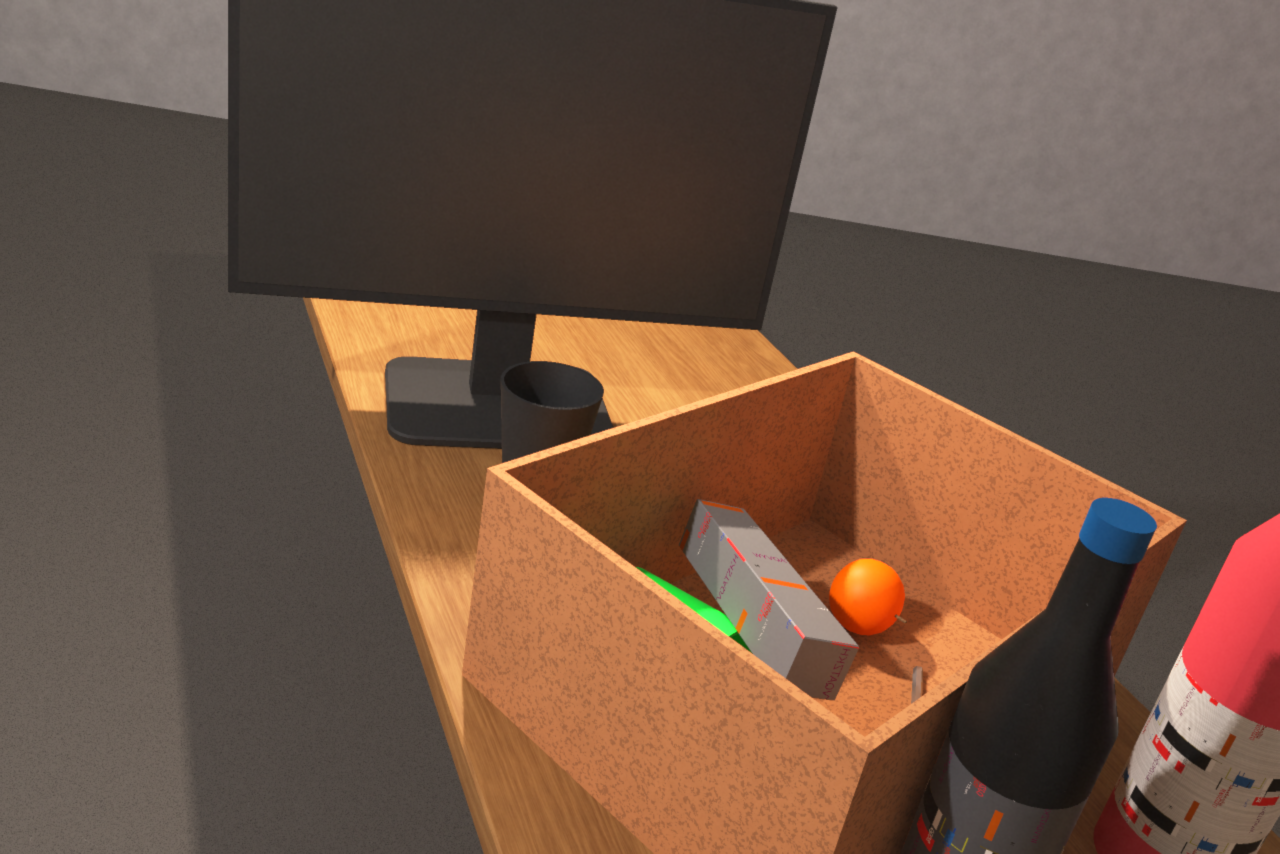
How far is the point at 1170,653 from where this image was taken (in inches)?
87.02

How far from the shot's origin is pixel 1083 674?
0.561 meters

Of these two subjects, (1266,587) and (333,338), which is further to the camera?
(333,338)

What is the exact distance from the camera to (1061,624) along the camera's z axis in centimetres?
56.2

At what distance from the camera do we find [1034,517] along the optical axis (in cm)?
91.2

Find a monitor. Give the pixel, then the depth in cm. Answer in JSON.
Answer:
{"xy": [516, 169], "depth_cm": 104.9}

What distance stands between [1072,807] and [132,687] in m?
1.469

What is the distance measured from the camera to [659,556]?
91.7cm

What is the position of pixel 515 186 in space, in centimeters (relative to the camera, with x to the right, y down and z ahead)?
(-11.3, -21.8, 105.7)

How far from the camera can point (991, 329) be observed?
3.595 m

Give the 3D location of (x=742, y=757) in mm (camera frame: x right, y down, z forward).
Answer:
(55, 179, 630)

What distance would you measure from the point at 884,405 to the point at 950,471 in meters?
0.079

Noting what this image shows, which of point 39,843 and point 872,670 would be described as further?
point 39,843

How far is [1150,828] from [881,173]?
3781mm

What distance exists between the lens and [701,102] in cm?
105.3

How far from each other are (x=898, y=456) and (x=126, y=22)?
389.1 cm

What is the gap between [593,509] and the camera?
82.5cm

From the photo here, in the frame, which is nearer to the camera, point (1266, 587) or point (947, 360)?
point (1266, 587)
